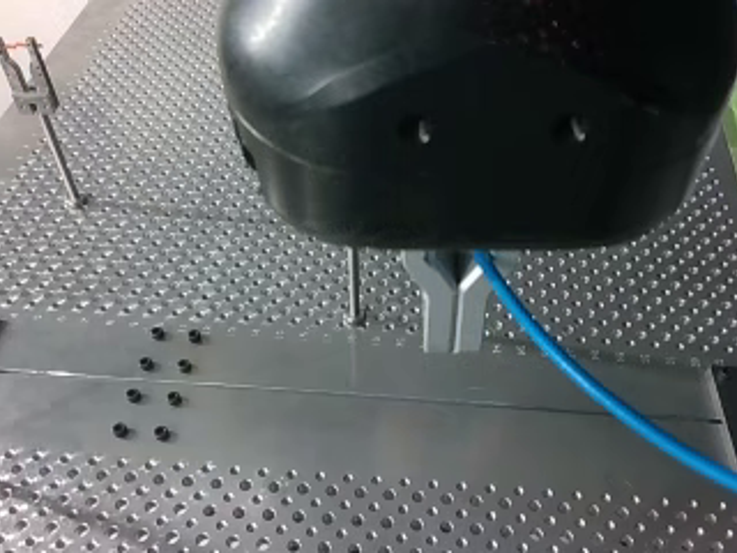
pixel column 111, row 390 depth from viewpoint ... 54.4 cm
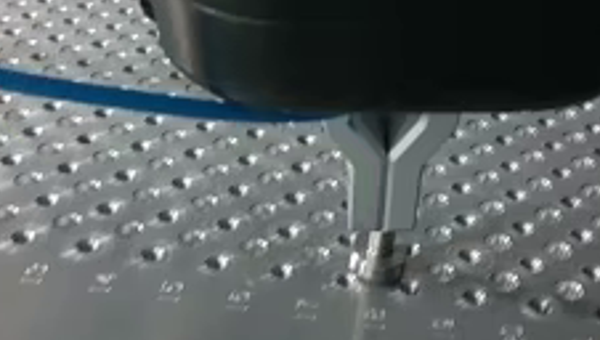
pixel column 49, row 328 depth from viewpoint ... 22.2 cm
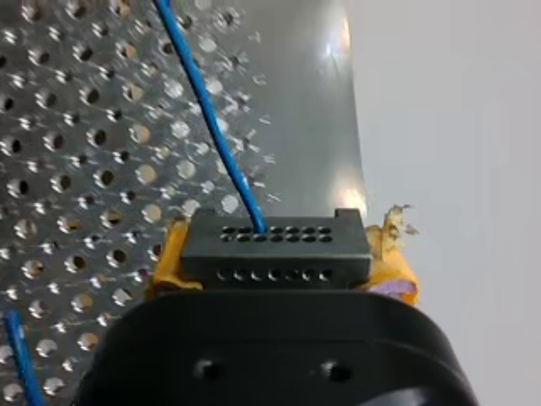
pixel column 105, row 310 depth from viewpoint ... 26.3 cm
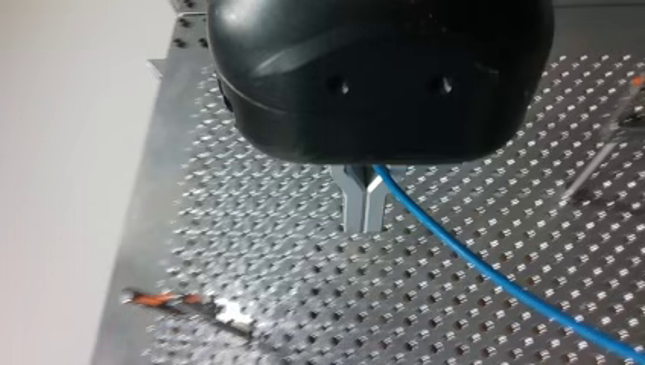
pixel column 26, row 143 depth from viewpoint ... 50.8 cm
